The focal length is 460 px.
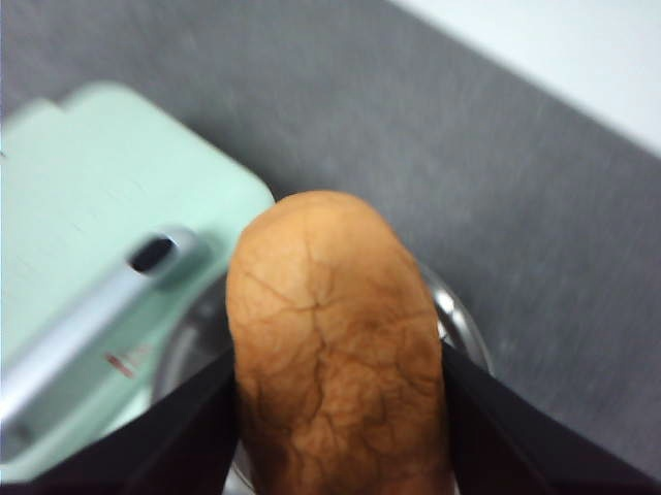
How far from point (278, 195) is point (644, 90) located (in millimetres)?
365

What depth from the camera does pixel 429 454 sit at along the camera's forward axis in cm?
9.2

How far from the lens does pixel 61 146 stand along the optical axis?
0.980 feet

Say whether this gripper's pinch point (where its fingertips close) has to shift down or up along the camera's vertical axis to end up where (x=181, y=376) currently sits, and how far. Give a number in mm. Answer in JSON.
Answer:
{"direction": "down", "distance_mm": 30}

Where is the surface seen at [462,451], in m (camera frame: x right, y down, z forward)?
(0.026, 0.044, 0.099)

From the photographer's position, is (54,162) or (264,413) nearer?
(264,413)

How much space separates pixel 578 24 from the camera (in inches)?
17.32

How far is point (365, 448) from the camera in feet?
0.29

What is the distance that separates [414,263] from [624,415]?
0.35m

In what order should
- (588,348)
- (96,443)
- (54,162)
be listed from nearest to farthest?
(96,443) < (54,162) < (588,348)

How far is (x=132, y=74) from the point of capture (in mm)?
439

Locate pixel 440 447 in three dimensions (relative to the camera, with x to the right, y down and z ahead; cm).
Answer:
(2.1, 4.1, 9.6)

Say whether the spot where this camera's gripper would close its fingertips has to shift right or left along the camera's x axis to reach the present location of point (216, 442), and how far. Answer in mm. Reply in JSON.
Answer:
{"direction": "left", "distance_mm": 27}

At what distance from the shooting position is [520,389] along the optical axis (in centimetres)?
36.5

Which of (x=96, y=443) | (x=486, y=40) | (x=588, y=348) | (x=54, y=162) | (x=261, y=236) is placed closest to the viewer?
(x=96, y=443)

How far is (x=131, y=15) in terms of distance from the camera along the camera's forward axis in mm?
467

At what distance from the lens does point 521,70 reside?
19.62 inches

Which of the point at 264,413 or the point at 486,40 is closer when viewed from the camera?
the point at 264,413

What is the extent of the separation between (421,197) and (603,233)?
0.558ft

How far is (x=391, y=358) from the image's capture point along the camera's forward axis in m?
0.09

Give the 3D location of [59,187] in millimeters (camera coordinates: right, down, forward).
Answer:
(-171, -36, 287)

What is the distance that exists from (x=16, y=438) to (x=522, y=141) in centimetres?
45.4

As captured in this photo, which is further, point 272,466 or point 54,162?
point 54,162

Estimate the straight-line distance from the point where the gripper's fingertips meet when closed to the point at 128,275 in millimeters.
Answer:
152

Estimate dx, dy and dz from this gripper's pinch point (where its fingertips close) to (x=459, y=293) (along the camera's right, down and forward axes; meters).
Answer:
(0.100, 0.010, 0.267)

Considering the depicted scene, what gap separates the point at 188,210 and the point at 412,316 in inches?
8.82

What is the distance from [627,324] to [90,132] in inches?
17.32
